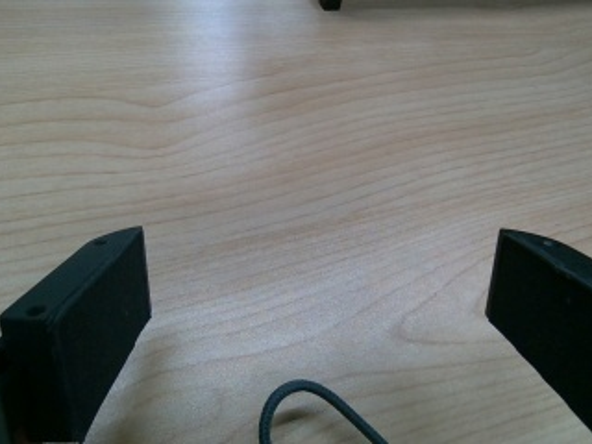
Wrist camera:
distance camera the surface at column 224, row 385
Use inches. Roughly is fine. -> It's 4 inches away.
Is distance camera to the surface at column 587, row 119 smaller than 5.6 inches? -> no
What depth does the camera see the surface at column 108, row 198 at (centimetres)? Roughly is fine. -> About 13 centimetres from the camera.
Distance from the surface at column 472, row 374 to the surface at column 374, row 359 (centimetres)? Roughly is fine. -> Roughly 3 centimetres in a straight line.
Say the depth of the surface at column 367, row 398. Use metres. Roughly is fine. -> Maybe 0.11 metres.
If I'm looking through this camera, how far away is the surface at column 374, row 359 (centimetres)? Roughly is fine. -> 11 centimetres or so.
